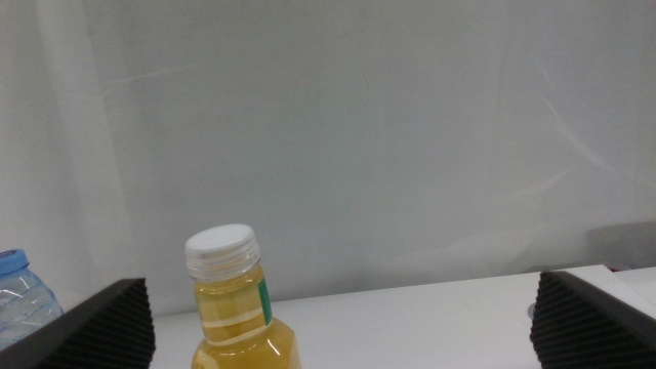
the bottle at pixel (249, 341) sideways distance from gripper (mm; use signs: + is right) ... -47
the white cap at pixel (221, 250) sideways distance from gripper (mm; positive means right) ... -60
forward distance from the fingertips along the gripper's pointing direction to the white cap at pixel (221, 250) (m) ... 0.111
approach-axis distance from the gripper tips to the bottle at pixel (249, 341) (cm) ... 10.3
